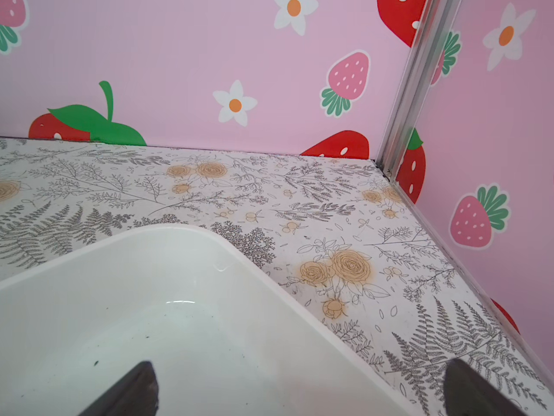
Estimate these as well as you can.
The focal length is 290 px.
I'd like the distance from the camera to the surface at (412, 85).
44.1 centimeters
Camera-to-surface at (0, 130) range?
43.2 centimeters
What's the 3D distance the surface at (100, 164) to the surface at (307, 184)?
25.8 centimeters
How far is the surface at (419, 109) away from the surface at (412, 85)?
3.7 centimeters
